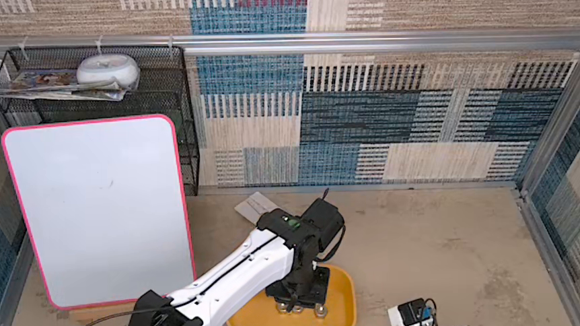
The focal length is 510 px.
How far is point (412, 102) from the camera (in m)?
1.097
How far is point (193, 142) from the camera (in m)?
1.145
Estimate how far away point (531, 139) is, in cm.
117.3
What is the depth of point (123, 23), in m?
0.938
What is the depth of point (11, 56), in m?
0.937
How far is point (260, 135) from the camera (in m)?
1.154
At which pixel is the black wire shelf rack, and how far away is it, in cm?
(164, 69), 97.1 cm
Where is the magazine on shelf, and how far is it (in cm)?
(46, 83), 93.4 cm
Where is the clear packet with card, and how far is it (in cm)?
(252, 209), 118.0 cm
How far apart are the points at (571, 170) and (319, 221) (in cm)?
68.0
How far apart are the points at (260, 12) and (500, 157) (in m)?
0.666
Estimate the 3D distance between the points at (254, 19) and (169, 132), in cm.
28.1
